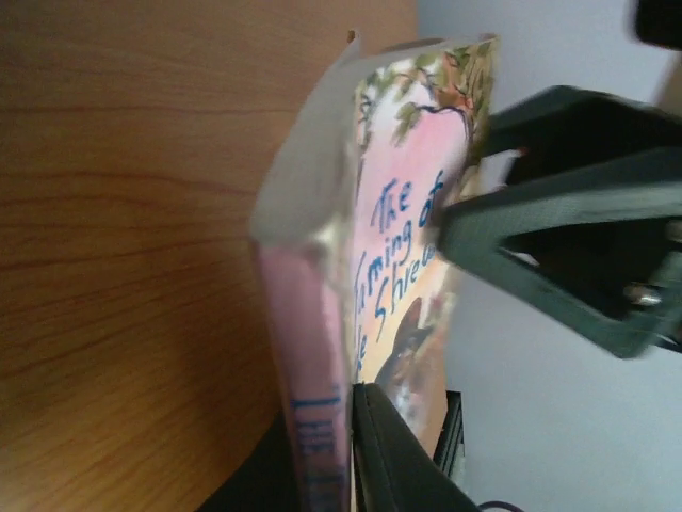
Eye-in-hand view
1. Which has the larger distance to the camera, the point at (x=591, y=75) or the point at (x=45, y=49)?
As for the point at (x=591, y=75) and the point at (x=45, y=49), the farther away is the point at (x=591, y=75).
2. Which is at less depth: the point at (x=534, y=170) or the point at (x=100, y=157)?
Between the point at (x=534, y=170) and the point at (x=100, y=157), the one that comes first in depth is the point at (x=100, y=157).
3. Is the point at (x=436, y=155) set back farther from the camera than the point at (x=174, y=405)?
No
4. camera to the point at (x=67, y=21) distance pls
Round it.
The depth of the point at (x=67, y=21) is 0.10 metres.
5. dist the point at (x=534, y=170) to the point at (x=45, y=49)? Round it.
The direct distance between the point at (x=534, y=170) and the point at (x=45, y=49) works out to 0.16 metres.
